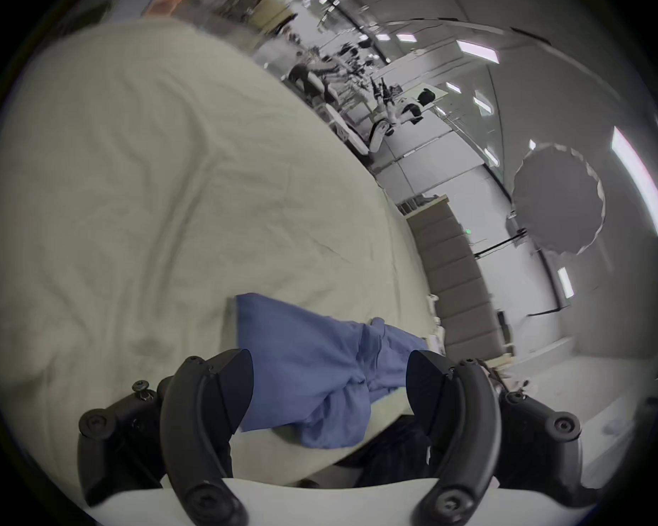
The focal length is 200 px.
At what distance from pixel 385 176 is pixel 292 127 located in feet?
10.70

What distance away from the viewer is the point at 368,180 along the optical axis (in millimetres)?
963

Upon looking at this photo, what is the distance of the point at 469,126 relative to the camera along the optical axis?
6.59 metres

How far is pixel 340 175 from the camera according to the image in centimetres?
63.3

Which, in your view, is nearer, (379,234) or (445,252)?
(379,234)

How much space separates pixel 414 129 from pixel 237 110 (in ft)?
13.75

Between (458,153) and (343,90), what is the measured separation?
341.4 centimetres

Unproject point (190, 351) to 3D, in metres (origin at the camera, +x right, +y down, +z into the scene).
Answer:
(-0.118, 0.075, 0.134)

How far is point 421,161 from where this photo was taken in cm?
290.8

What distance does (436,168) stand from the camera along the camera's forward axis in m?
2.66

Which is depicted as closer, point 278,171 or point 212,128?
point 212,128

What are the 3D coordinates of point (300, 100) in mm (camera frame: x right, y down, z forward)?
(-131, -736, 715)

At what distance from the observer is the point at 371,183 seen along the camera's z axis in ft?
3.29

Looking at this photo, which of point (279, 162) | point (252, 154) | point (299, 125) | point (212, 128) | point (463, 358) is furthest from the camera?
point (463, 358)

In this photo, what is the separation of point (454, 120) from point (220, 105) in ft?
38.94

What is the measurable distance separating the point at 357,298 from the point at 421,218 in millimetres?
1246

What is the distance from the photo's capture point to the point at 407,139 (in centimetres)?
326.1

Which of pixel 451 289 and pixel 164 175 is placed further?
pixel 451 289

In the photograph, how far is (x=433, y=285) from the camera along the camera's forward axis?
114.4 centimetres

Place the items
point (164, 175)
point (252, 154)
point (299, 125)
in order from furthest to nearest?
point (299, 125)
point (252, 154)
point (164, 175)

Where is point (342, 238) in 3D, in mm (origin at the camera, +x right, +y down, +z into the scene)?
(31, -55, 449)

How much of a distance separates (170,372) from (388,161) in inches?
159.67

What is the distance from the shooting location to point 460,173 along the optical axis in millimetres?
2346
